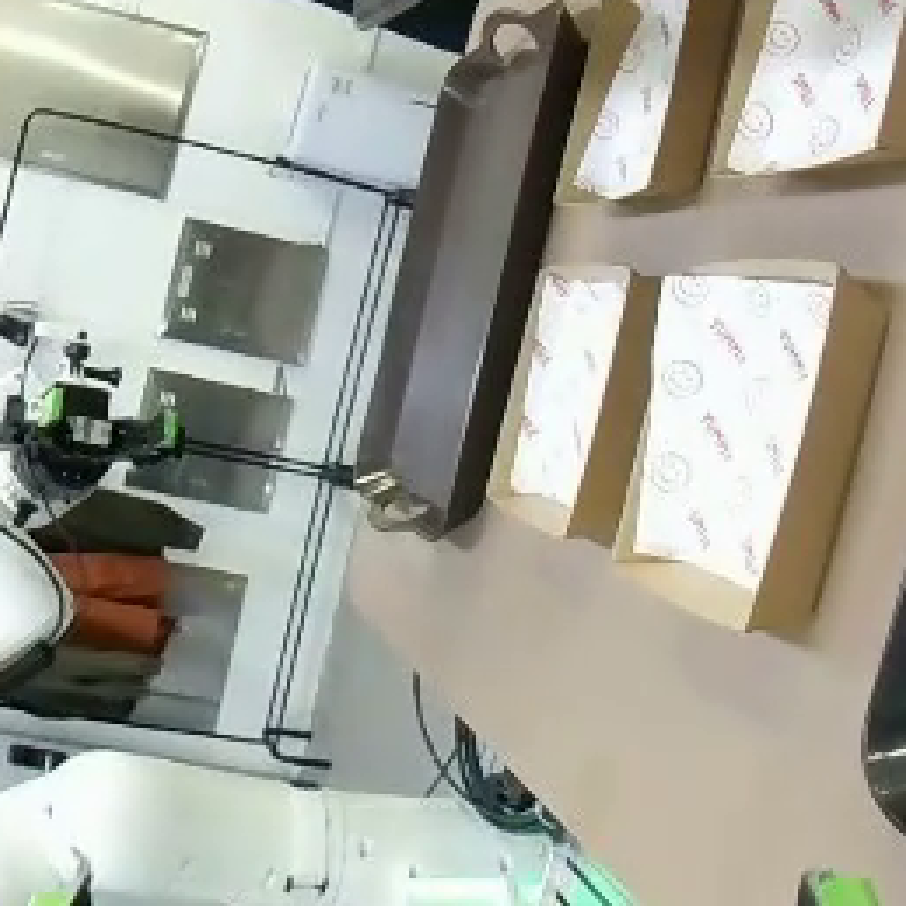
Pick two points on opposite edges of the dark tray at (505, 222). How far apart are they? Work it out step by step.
Physical size ≈ 40.1 cm
Opposite edges: (407, 525), (528, 15)
Size in pixels = sqrt((528 - 407)^2 + (525 - 15)^2) = 524 px
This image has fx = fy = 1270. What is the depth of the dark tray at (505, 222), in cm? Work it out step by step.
Distance from the camera = focal length * physical size / size in pixels = 1270 * 40.1 / 524 = 97.2 cm
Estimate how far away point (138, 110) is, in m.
4.124
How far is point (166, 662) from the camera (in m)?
4.474
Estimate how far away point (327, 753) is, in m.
4.402
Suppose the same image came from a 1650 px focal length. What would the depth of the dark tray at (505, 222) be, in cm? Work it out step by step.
Distance from the camera = focal length * physical size / size in pixels = 1650 * 40.1 / 524 = 126.3 cm
